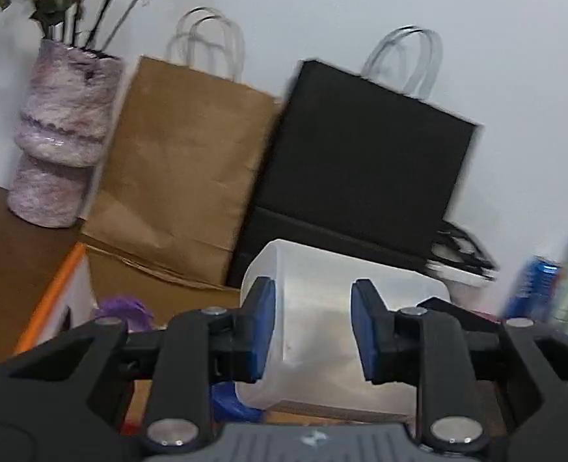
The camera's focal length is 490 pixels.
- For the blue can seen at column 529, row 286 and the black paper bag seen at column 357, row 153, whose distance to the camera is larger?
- The blue can.
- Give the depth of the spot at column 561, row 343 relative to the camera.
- Approx. 86 millimetres.
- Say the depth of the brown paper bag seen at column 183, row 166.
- Approx. 635 millimetres.
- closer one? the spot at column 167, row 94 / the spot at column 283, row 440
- The spot at column 283, row 440.
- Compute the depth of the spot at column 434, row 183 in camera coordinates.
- Approx. 623 millimetres.
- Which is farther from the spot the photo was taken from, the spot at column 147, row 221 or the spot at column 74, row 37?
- The spot at column 147, row 221.
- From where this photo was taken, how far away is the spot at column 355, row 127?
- Approx. 601 millimetres.
